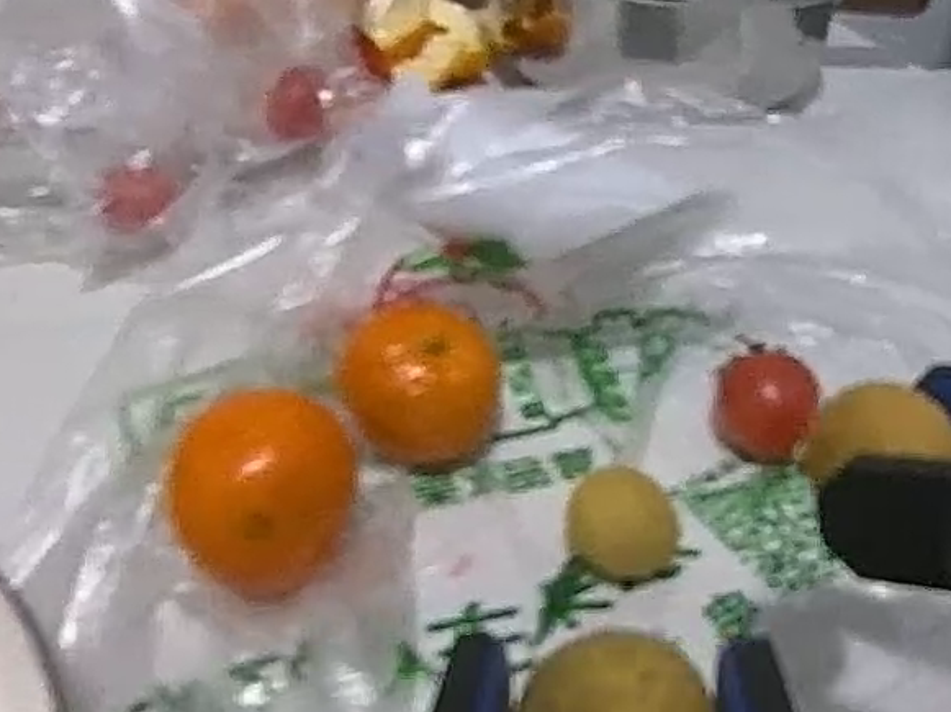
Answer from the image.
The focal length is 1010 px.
The small yellow fruit near (624,532) measures 2.5 cm across.
